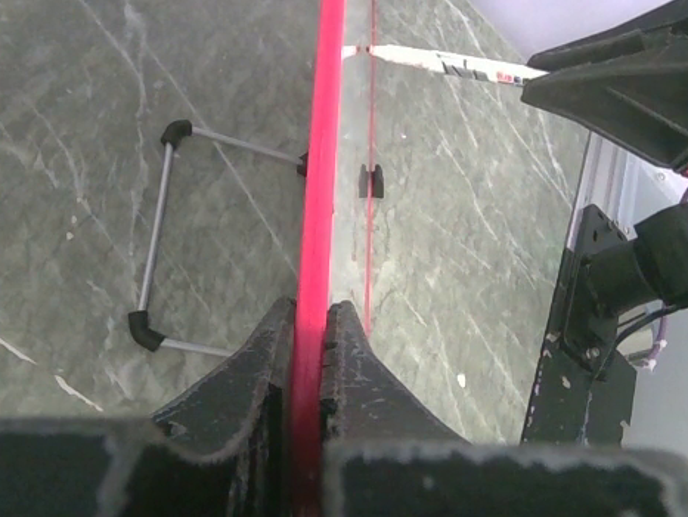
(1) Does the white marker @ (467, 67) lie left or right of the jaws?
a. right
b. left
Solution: a
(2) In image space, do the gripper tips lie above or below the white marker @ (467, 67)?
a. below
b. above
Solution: a
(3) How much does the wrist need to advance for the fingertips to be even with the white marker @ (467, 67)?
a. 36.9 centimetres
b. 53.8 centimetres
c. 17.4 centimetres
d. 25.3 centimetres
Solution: c
